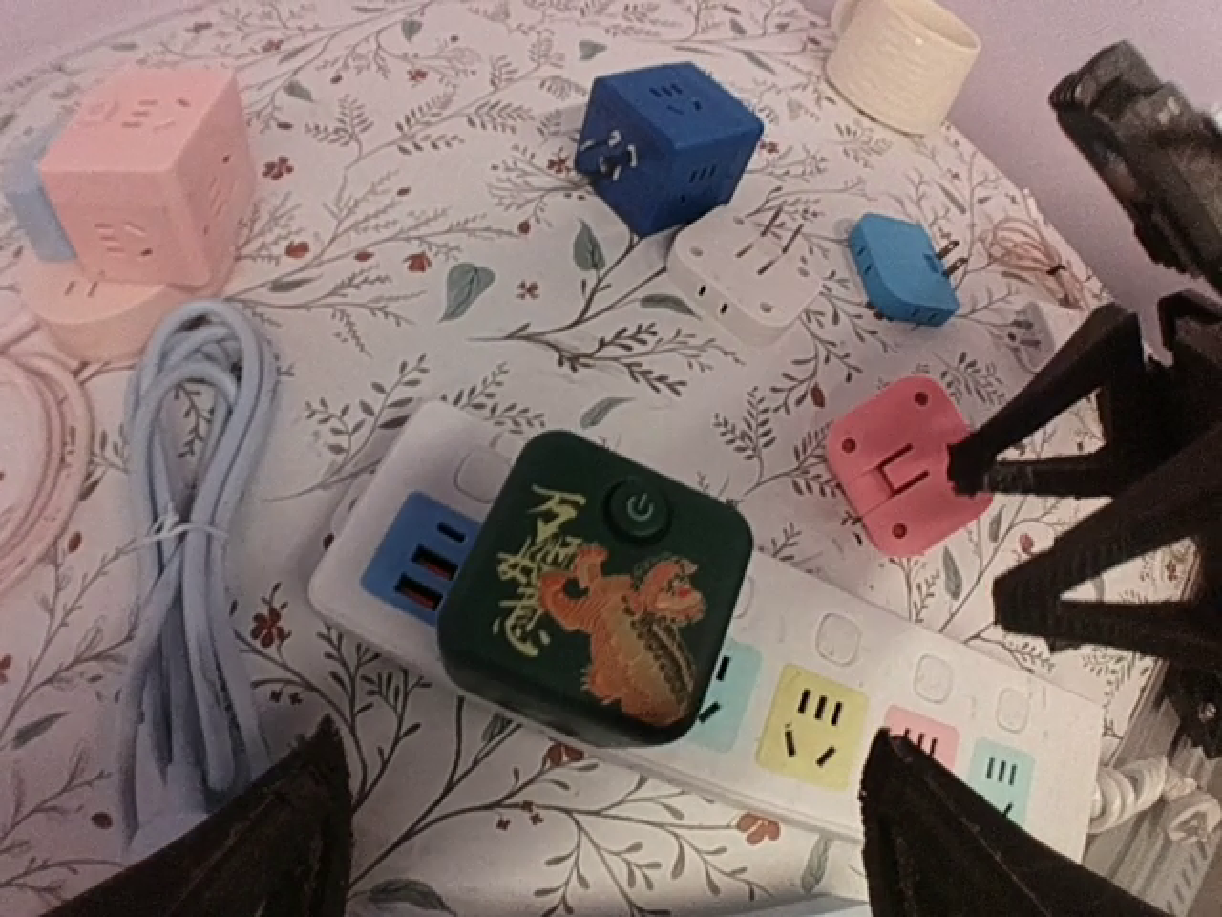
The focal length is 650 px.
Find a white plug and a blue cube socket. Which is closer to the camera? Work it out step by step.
White plug: pixel (739, 272), depth ≈ 27.9 cm
Blue cube socket: pixel (669, 142), depth ≈ 24.7 cm
Comparison: 24.7 < 27.9
Answer: blue cube socket
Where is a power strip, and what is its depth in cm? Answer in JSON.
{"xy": [821, 669], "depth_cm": 19.1}
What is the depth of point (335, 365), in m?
0.235
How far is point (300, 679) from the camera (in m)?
0.183
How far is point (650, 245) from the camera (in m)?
0.296
